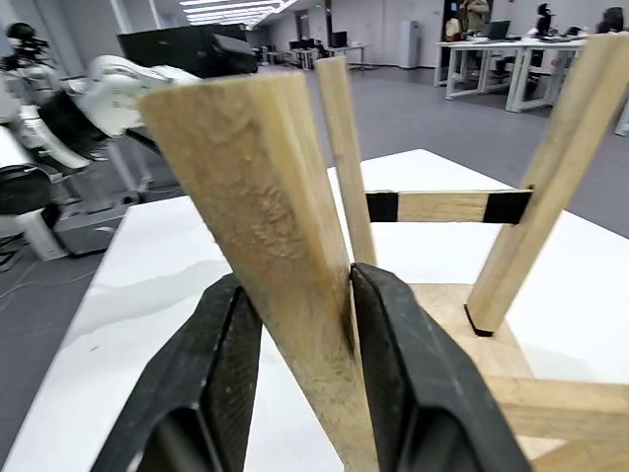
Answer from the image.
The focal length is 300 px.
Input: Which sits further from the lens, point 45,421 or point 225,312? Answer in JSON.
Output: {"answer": "point 45,421"}
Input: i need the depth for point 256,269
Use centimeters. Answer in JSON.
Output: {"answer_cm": 6.8}
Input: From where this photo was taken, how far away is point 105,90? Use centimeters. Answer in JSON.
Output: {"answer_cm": 29.1}
